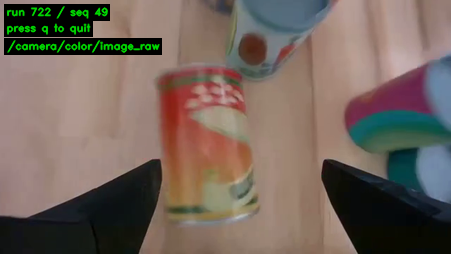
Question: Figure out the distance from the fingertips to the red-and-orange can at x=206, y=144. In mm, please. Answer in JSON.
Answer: {"estimate_mm": 36}

